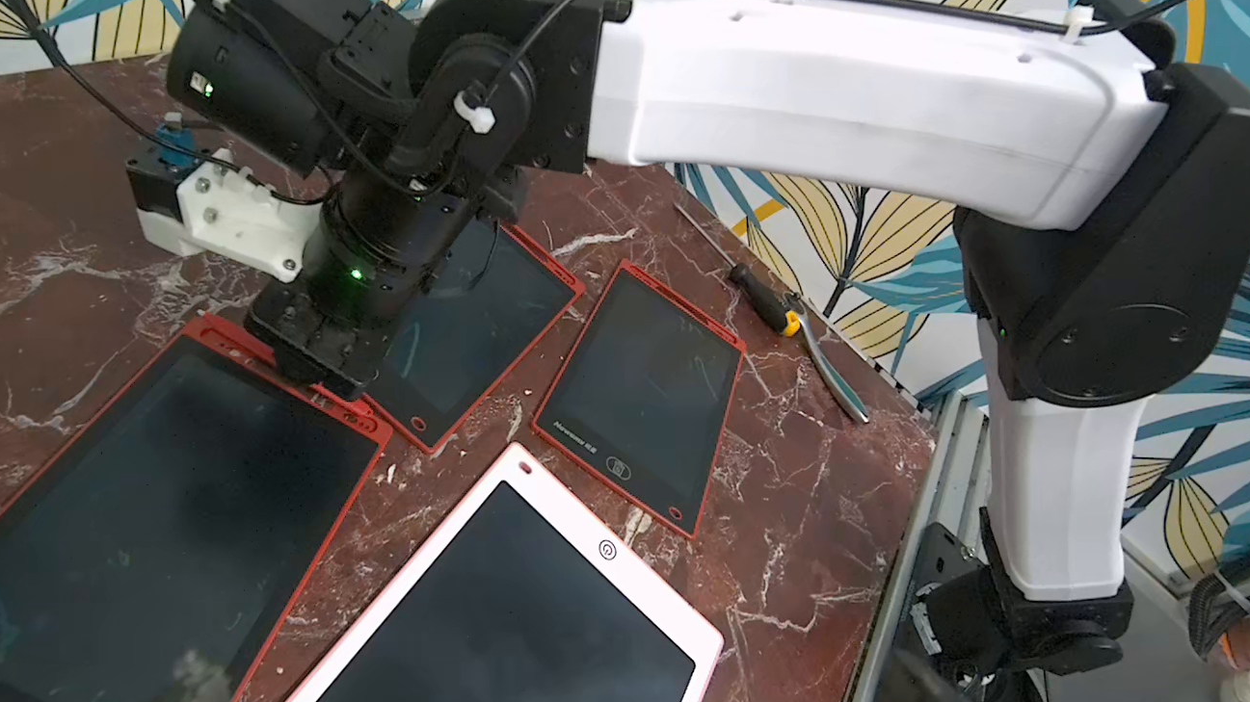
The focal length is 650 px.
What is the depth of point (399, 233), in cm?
28.4
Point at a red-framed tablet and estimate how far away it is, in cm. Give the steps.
Pixel: (639, 400)
Edges: (572, 351), (721, 434)
Span in pixels = sqrt((721 - 572)^2 + (434 - 351)^2) = 171 px
Real span: about 14.3 cm
Distance = focal length * real span / span in pixels = 650 * 14.3 / 171 = 54.4 cm
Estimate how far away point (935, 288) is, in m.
0.71
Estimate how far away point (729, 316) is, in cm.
65.1
